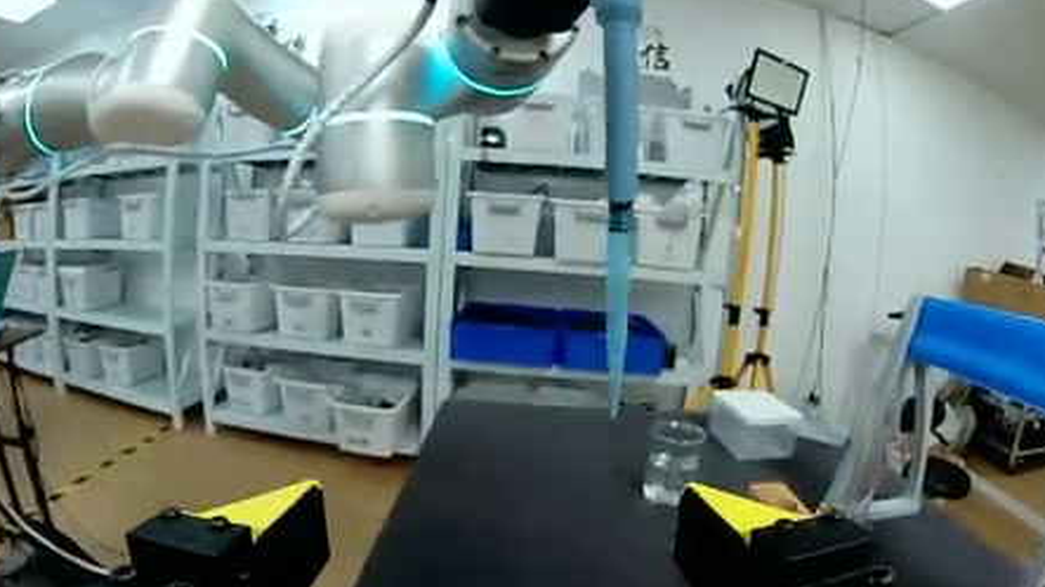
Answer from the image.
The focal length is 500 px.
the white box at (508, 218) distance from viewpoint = 1.9 m
